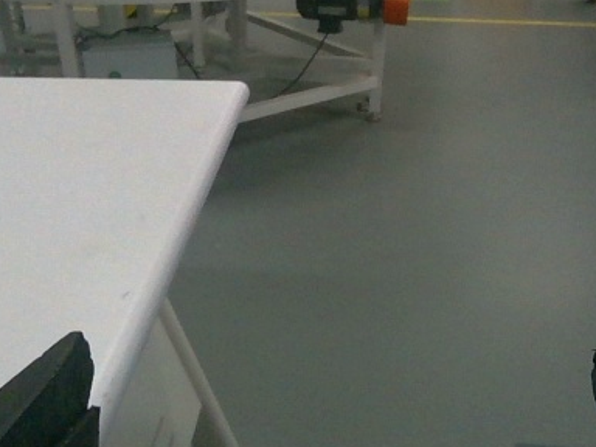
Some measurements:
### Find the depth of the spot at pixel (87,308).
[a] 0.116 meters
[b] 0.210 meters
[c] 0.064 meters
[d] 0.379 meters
[d]

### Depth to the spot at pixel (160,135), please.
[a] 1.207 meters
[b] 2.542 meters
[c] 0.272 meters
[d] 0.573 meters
[d]

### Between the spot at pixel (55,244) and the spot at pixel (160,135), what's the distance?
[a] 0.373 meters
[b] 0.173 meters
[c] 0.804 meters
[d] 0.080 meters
[b]

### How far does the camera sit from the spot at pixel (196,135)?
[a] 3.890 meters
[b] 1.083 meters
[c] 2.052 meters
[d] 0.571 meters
[d]

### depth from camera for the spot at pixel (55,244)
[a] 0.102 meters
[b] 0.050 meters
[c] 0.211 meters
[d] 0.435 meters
[d]

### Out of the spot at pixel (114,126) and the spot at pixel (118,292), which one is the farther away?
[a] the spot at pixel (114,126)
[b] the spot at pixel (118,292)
[a]

